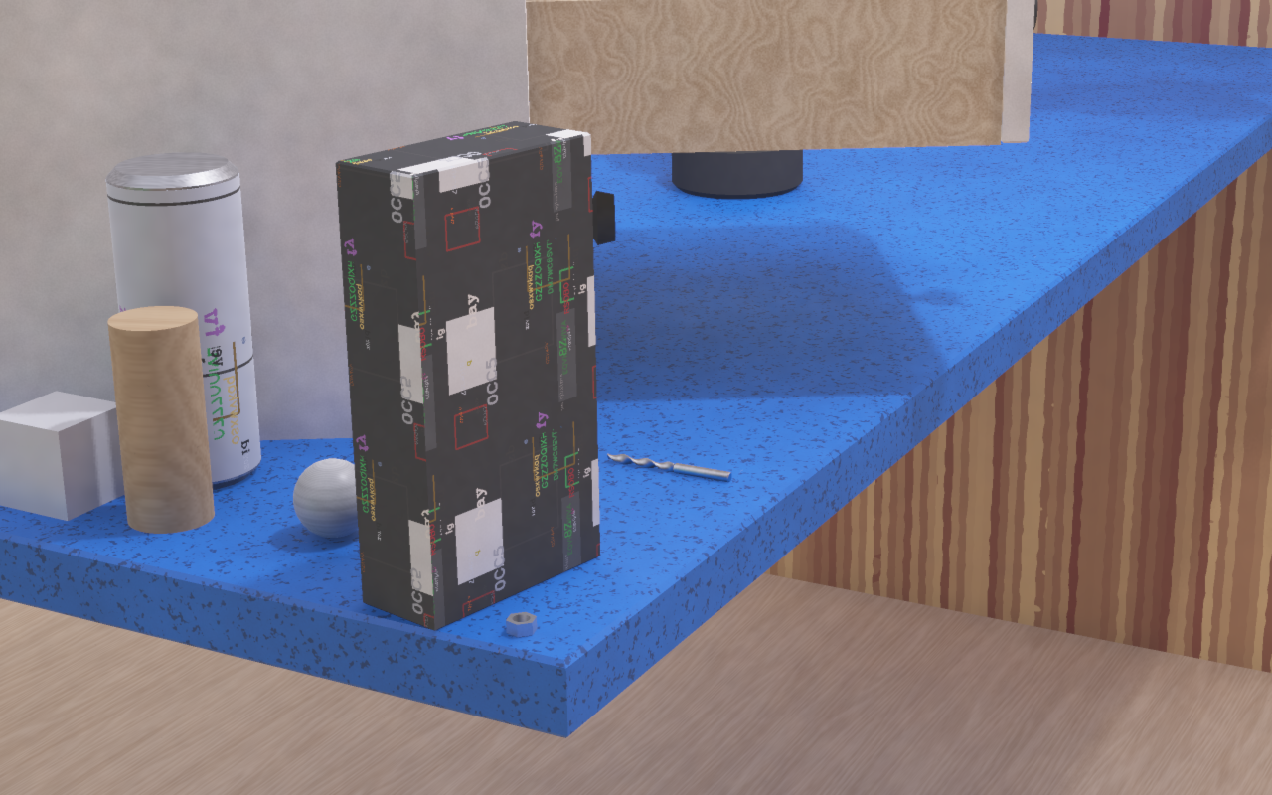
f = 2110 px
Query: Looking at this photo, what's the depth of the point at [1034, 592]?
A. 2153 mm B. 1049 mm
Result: A
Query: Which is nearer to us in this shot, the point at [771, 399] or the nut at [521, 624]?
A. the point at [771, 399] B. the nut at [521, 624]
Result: B
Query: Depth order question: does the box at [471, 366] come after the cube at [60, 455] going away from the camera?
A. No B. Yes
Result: A
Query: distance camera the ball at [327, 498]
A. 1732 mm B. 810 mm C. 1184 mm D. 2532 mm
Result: B
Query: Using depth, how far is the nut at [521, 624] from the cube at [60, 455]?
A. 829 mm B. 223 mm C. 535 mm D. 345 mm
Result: B
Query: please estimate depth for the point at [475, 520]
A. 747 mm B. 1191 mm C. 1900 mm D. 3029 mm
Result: A
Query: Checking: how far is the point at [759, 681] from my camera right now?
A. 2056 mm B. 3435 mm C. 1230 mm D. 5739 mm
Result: A
